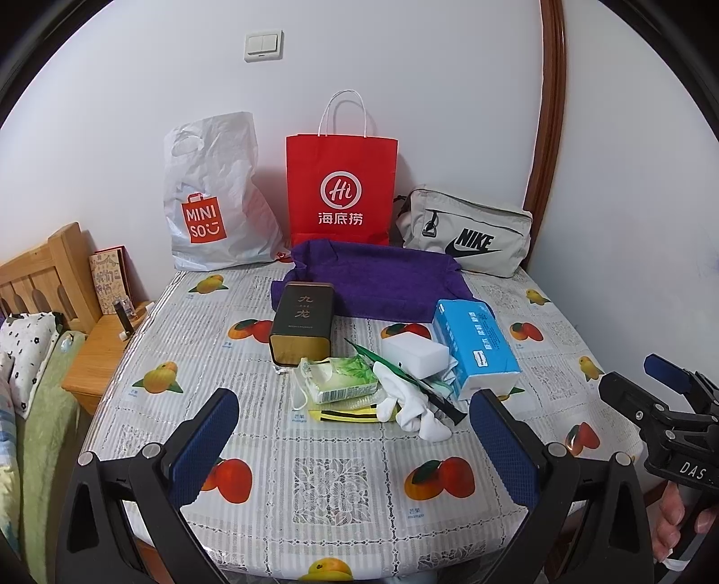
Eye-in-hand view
The purple towel near column 382, row 279 from the red paper bag near column 342, row 189, distance?
20.8 centimeters.
How long would a straight line from the fruit-print tablecloth near column 324, row 485 to the white Miniso bag near column 211, row 198 be?
48.6 centimeters.
Which one's further back, the surface at column 325, row 178 or the fruit-print tablecloth near column 324, row 485?
The surface at column 325, row 178.
Where along the depth axis is the grey Nike pouch near column 465, row 236, counting from the camera?
58.6 centimeters.
Tell me the distance from the viewpoint to the surface at column 382, row 141.
47.9 centimeters.
Which sits further from the lens, the dark tin near column 304, row 321 or the white Miniso bag near column 211, row 198?
The white Miniso bag.
What depth would a depth sensor at the camera report for the purple towel near column 382, row 279?
56.2 centimeters.
Estimate the distance between the camera and the red paper bag near column 342, row 189.
53.6 centimeters.
